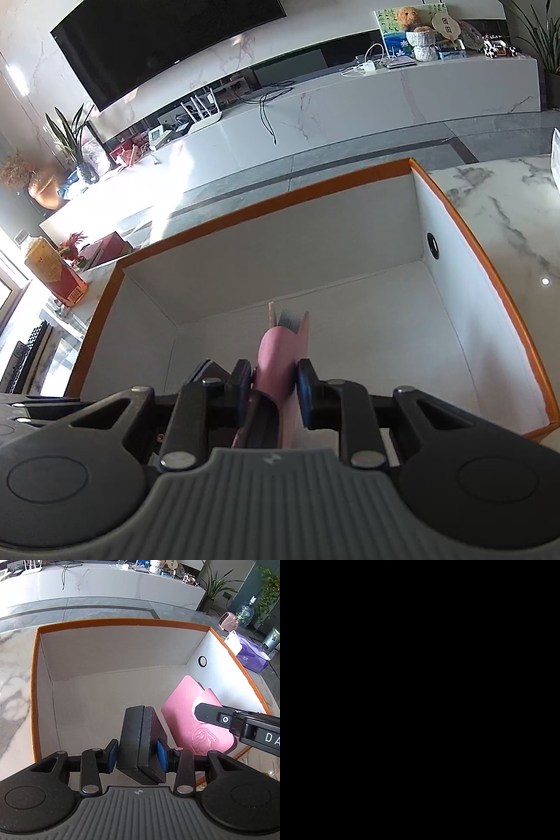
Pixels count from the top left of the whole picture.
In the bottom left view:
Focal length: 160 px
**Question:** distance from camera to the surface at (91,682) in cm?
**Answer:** around 26.9 centimeters

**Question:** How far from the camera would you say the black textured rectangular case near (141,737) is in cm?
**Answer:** around 12.9 centimeters

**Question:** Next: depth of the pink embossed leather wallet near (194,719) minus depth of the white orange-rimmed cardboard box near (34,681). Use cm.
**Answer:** around 4.3 centimeters

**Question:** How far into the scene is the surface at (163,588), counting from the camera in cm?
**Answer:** around 133.1 centimeters

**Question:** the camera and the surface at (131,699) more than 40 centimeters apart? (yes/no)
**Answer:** no

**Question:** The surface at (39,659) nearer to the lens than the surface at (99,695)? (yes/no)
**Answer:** yes

